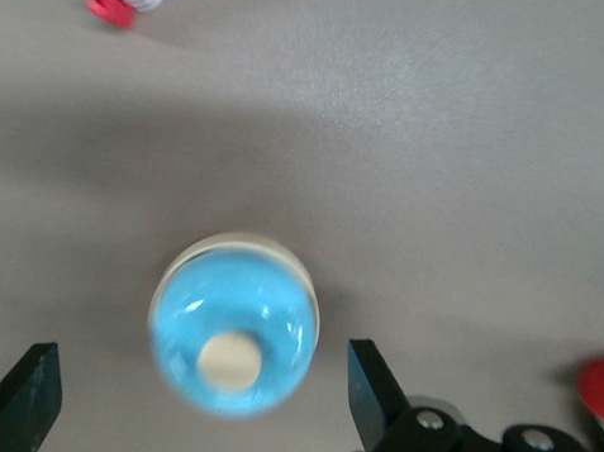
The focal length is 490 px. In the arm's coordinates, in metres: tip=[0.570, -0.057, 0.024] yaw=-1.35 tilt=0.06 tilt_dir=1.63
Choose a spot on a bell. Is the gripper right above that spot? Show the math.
Bell: at (233, 326)
Going straight down, the gripper lands at: (203, 350)
Error right in the image ≈ 0.011 m
Error up in the image ≈ 0.011 m
Image right, in the arm's axes = (cos(yaw), sin(yaw)) = (cos(-1.35), sin(-1.35)) = (0.219, -0.976)
Image up, in the arm's axes = (-sin(yaw), cos(yaw)) = (0.976, 0.219)
Move = error right × image right + error up × image up = 0.011 × (0.219, -0.976) + 0.011 × (0.976, 0.219) = (0.013, -0.008) m
Goal = tip + move = (0.570, -0.057) + (0.013, -0.008) = (0.583, -0.065) m
Distance to move = √(0.013² + (-0.008)²) = 0.015 m
Lined up (within 0.02 m)? 0.015 < 0.02, so yes
